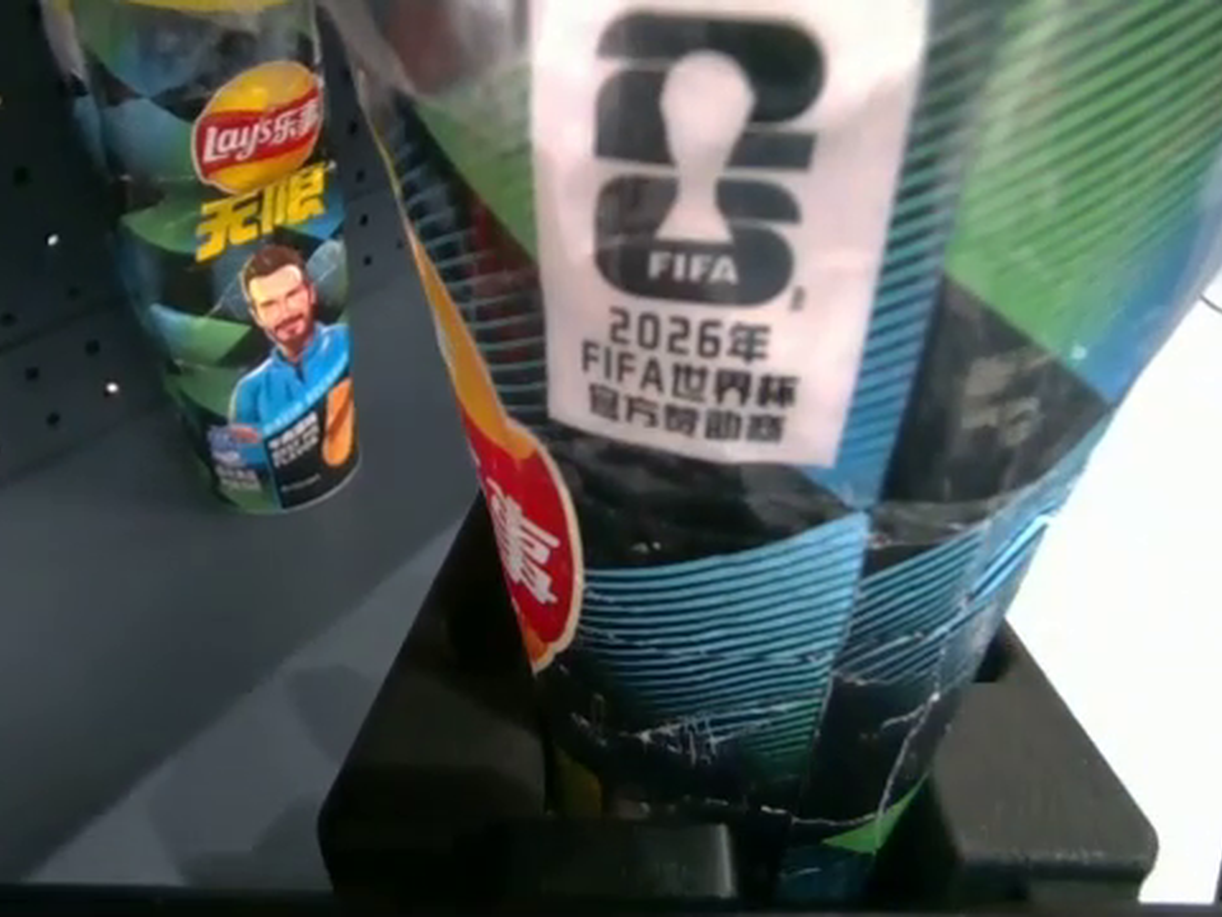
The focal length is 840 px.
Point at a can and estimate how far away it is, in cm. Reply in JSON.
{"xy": [197, 72], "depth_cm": 21.8}
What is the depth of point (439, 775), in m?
0.075
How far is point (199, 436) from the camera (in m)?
0.306
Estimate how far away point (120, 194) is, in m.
0.238
